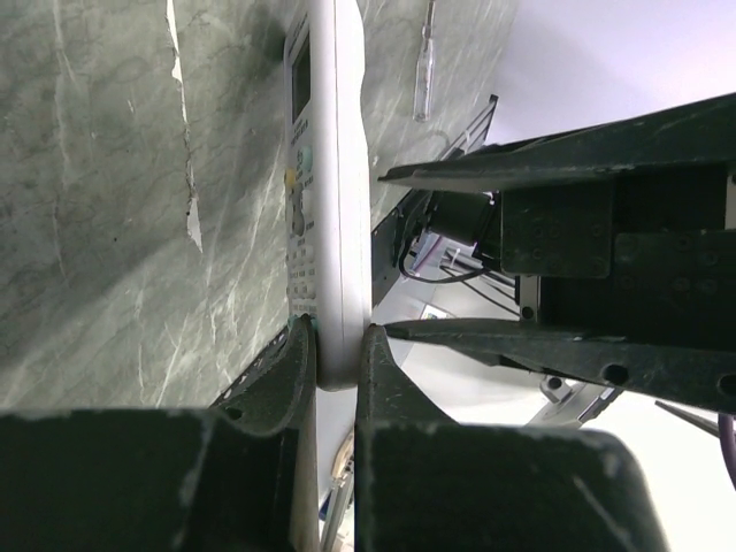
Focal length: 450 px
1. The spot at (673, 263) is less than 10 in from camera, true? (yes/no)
Yes
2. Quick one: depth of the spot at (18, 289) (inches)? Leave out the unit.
4.5
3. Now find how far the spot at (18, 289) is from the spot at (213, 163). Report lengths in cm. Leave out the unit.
7.5
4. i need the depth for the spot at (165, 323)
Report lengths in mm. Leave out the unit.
177
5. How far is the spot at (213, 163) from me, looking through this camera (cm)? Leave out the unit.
16.5
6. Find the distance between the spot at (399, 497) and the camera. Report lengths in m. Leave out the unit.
0.031
